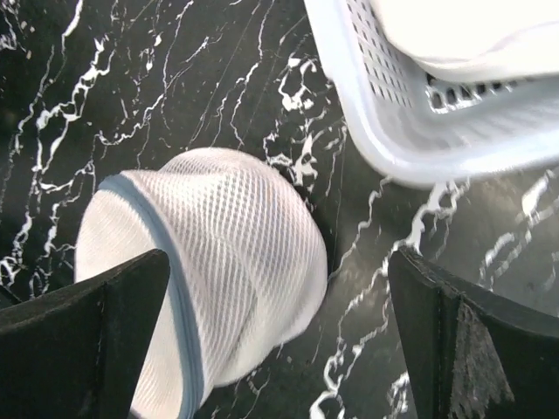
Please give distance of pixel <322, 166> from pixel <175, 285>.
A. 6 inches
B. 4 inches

A

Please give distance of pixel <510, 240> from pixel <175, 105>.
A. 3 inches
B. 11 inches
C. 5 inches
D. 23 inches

B

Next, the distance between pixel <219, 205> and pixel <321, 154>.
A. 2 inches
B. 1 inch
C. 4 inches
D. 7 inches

C

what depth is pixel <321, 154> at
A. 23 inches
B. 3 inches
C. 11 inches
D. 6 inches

C

